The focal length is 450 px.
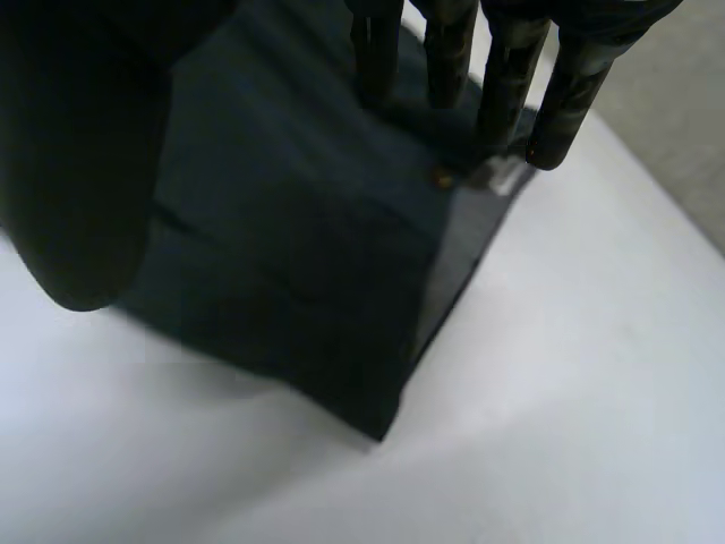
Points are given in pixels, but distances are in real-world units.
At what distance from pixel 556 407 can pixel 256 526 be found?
17.4 cm

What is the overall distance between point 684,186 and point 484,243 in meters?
0.47

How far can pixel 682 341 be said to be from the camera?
1.190 feet

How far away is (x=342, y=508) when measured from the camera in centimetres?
16.6

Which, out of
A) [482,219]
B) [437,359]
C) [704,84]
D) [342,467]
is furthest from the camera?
[704,84]

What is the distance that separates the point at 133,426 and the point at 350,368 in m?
0.09

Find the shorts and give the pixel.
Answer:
(293, 251)

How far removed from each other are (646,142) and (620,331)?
436 millimetres

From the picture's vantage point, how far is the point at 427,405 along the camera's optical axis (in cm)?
20.9

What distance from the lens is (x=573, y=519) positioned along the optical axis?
0.21 m

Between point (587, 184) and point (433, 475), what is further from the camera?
point (587, 184)

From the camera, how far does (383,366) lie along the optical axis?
209 millimetres

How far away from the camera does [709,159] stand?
1.869 ft

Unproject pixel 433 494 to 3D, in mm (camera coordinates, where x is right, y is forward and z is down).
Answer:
(31, 184, 94)

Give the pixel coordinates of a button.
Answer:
(442, 175)

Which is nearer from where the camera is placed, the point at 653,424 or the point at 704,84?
the point at 653,424

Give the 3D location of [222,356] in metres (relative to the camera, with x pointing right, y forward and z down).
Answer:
(-0.055, 0.179, 0.035)

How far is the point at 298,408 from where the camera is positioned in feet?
0.59

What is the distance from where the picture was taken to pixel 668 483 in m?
0.26
